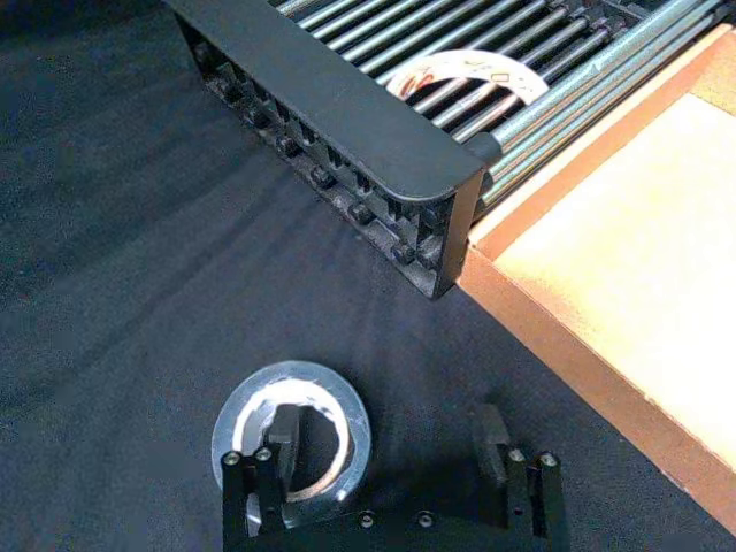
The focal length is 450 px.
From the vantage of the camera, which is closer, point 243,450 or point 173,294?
point 243,450

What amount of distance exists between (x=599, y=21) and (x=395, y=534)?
32.4 centimetres

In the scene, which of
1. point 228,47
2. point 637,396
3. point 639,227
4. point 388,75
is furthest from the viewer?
point 388,75

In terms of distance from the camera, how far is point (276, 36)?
0.590 ft

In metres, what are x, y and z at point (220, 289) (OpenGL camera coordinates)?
(-0.076, -0.003, -0.227)

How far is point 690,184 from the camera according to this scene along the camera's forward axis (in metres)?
0.238

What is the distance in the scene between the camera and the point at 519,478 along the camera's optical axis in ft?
0.487

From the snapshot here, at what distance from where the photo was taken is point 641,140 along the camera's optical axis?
0.833ft

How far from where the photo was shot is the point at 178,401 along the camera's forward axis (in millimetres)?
201

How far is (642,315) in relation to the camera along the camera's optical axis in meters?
0.205

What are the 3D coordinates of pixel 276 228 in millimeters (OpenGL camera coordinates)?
(-51, 29, -243)

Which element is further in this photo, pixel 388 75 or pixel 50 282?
pixel 388 75

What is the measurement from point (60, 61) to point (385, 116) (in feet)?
0.994

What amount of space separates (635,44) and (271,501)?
0.730 ft

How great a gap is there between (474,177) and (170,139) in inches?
8.47

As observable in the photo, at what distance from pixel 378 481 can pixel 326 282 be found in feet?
0.311

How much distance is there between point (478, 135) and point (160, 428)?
178 mm

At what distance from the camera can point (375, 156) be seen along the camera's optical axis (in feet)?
0.479

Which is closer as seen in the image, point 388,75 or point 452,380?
point 452,380

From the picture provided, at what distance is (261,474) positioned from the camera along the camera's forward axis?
0.487 feet

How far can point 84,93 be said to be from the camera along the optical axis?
12.02 inches

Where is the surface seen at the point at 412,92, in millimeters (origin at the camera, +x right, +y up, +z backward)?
(24, 111, -264)

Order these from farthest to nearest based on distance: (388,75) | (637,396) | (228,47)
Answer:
(388,75) > (228,47) > (637,396)
